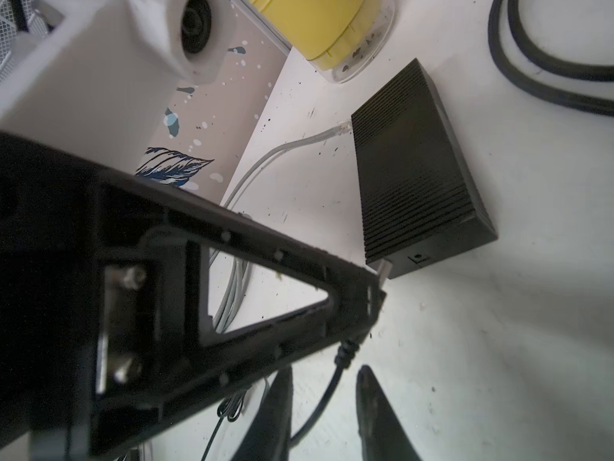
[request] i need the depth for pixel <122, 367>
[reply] 68 millimetres
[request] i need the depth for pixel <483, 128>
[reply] 160 millimetres
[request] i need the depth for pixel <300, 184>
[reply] 318 millimetres
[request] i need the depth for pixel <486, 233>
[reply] 128 millimetres
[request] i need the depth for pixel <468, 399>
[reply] 118 millimetres
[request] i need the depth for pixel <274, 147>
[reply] 437 millimetres
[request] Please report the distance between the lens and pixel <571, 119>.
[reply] 124 millimetres
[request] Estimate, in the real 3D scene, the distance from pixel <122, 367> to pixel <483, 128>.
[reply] 203 millimetres
